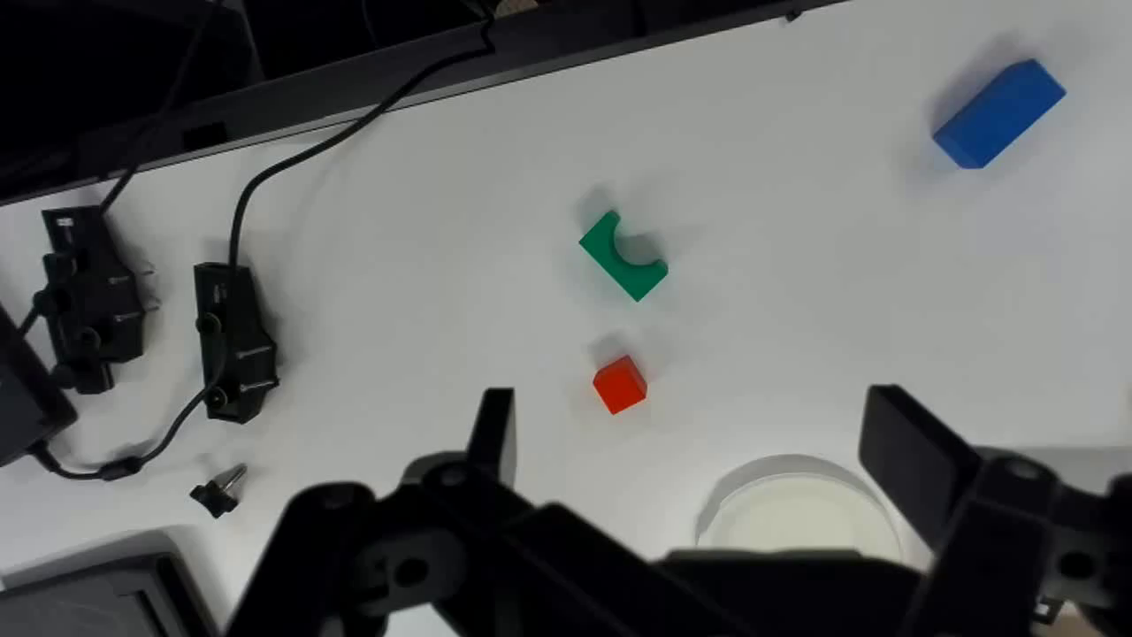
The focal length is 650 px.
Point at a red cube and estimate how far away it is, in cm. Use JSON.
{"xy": [622, 385], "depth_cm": 47.4}
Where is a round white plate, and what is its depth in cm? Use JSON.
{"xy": [801, 518], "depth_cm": 49.9}
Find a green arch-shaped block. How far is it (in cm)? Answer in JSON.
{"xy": [622, 264], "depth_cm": 45.6}
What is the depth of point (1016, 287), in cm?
43.1
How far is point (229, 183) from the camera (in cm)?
51.2
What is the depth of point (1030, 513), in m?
0.10
